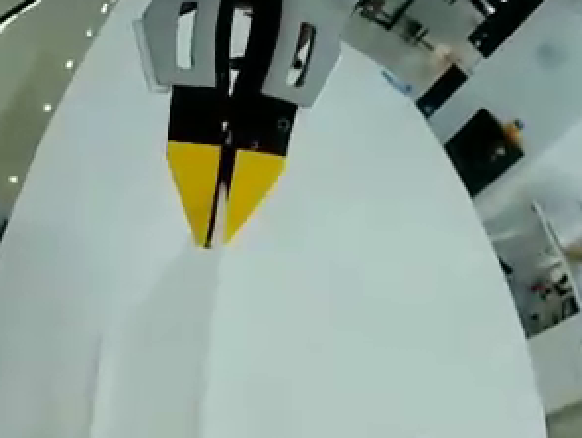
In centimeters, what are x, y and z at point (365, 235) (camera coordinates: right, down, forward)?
(13.8, 2.6, 76.3)

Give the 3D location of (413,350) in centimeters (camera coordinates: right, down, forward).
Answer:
(20.9, 20.2, 64.8)

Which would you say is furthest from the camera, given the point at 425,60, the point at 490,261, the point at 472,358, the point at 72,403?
the point at 425,60

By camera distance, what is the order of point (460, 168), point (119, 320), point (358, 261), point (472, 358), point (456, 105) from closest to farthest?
point (119, 320), point (358, 261), point (472, 358), point (460, 168), point (456, 105)

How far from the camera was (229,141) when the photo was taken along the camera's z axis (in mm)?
163

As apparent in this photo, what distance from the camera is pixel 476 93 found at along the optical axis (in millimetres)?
2968

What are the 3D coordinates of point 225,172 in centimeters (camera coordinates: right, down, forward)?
(-2.5, -1.9, 16.8)

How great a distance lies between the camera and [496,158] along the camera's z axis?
2.535 metres

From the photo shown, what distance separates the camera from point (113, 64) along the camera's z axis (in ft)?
2.271

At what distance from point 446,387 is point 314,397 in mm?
312

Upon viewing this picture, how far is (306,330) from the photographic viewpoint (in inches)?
20.94

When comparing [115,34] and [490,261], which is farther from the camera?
[490,261]

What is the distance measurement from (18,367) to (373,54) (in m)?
5.641

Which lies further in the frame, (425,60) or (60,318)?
(425,60)

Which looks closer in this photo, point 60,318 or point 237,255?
point 60,318

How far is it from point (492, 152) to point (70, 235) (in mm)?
2712

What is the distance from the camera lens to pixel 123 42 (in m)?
0.768

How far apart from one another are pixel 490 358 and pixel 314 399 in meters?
0.548

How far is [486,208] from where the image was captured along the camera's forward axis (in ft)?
8.684

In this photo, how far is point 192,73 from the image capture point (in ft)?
0.483

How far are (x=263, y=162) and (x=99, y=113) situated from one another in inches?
20.19

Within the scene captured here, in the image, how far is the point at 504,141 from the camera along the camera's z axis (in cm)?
249.6

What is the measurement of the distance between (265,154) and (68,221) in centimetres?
35.3
